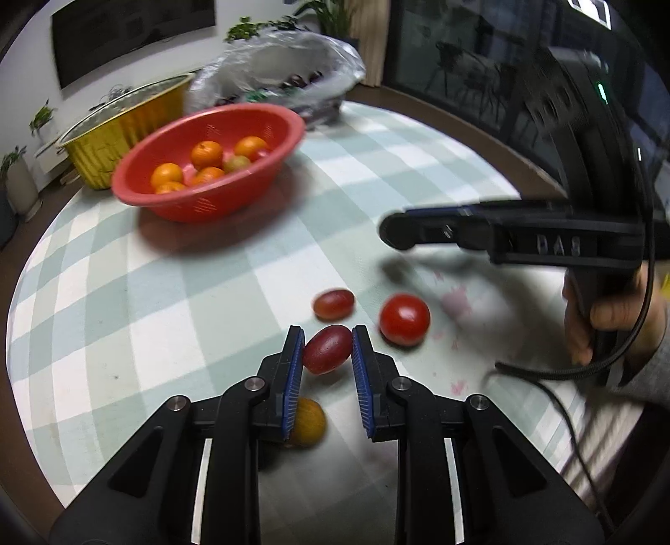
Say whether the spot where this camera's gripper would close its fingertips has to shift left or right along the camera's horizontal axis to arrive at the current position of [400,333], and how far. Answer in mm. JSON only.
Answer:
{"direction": "right", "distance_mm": 42}

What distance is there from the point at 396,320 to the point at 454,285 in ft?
0.248

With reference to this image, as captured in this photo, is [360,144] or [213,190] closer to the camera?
[213,190]

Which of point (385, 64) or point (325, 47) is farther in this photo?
point (385, 64)

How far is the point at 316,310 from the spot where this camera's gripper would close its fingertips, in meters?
0.031

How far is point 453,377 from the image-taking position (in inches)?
5.53

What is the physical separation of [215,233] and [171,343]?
3.99 inches

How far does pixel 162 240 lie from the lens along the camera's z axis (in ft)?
0.656

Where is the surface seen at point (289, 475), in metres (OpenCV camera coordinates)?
(-0.020, 0.111, 0.105)

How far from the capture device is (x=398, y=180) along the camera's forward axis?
0.869ft

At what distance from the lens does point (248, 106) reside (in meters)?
0.255

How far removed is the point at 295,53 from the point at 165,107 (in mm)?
235

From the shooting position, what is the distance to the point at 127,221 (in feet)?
0.708

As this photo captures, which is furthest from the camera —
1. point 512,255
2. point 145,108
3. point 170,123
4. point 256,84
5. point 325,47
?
point 256,84

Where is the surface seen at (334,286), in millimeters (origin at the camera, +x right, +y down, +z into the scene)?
(5, 12, 179)

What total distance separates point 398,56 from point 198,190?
3007mm

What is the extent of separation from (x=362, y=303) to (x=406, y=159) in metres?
0.220

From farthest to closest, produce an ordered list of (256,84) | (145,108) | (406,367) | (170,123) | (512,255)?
(256,84) > (170,123) > (145,108) > (406,367) > (512,255)

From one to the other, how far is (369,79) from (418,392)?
2.929 meters

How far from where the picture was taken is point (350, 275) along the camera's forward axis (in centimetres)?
18.6

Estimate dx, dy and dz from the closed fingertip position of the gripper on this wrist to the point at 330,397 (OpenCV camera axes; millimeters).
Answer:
(2, 38, 4)

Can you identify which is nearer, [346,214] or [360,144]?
[346,214]

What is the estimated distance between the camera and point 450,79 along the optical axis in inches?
75.67

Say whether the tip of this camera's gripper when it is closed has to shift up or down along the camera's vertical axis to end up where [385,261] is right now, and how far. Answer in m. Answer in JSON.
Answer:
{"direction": "up", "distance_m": 0.040}

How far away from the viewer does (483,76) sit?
64.78 inches

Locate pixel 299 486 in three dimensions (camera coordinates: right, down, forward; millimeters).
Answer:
(-15, 116, 101)

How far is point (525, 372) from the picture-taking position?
136 millimetres
